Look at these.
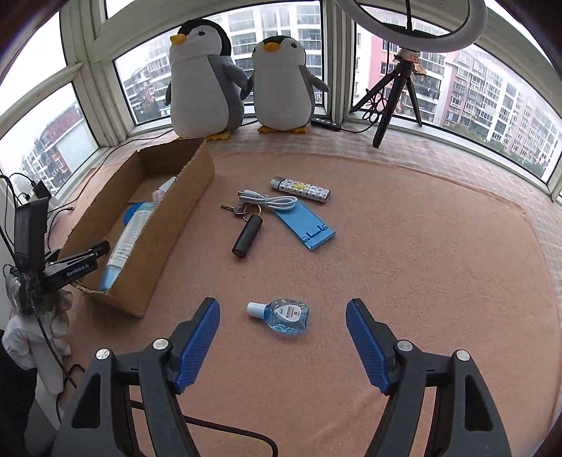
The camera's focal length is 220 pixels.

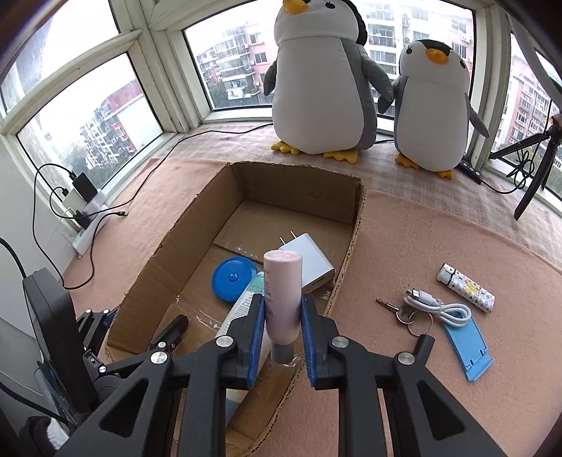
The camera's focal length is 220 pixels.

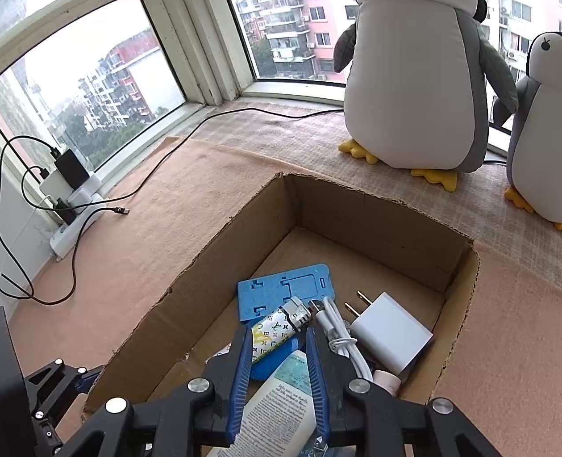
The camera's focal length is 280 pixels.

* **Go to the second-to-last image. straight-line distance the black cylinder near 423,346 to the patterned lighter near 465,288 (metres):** 0.080
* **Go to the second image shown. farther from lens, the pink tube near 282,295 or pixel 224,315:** pixel 224,315
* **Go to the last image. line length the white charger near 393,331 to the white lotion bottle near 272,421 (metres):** 0.092
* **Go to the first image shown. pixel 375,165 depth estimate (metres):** 0.324
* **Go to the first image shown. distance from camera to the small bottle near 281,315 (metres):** 0.179
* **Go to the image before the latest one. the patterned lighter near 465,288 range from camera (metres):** 0.159
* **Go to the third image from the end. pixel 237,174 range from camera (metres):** 0.325
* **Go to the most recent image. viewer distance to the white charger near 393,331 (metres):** 0.155
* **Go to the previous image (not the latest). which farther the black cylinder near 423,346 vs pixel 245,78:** pixel 245,78
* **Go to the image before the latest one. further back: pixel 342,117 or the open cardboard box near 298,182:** pixel 342,117
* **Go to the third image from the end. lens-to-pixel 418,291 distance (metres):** 0.194
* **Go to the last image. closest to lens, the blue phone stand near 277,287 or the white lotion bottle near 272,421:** white lotion bottle
